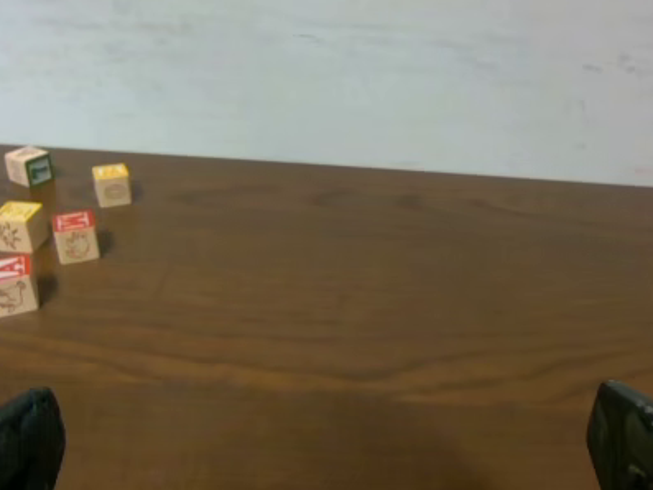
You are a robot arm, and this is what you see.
depth of the point at <652, 242>
(Unit: centimeters) Just the number. -> 51.6
Answer this for the image: the point at <171, 382> closer to the camera than the point at <188, 168>? -> Yes
Which of these is closer to the viewer: the point at <206, 155> or the point at <591, 336>? -> point at <591, 336>
Tell me the distance from the viewpoint to the point at <563, 124>. (Unit: centimeters) Just the number. -> 58.7
What's the depth of the point at <382, 369> in this frame (centimeters)? Just the number. -> 34.5
Between the point at <206, 155> and the point at <171, 382>, what's the distance (centimeters)? Just the number. -> 34.0
